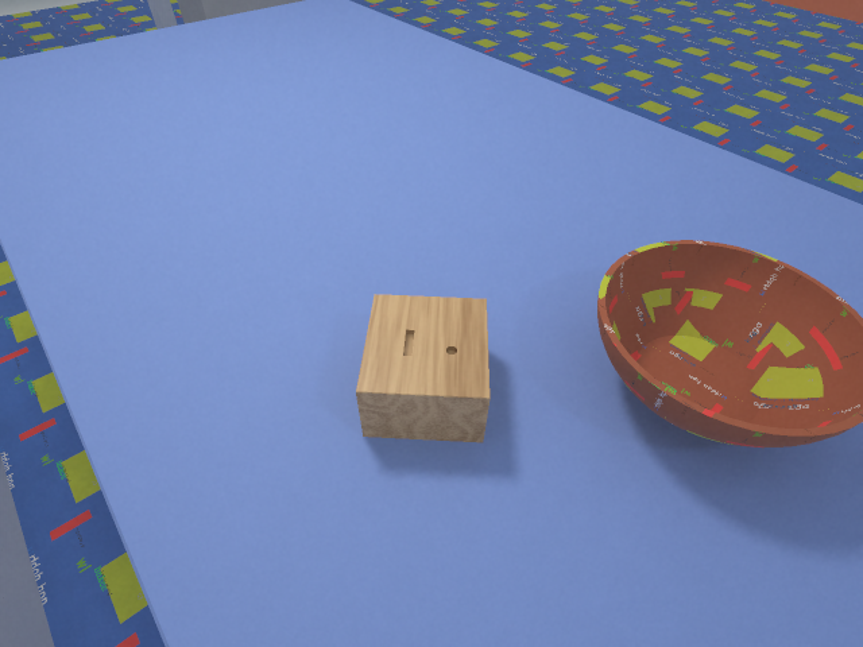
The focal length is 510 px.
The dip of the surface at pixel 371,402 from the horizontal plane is 90°.
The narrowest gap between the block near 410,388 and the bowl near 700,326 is 76 millimeters.
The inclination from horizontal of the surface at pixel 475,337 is 0°.
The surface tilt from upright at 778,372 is 43°.
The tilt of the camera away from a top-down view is 44°.
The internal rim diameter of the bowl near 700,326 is 168 millimeters.
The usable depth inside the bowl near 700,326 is 64 millimeters.
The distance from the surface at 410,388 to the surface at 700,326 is 255 millimeters.
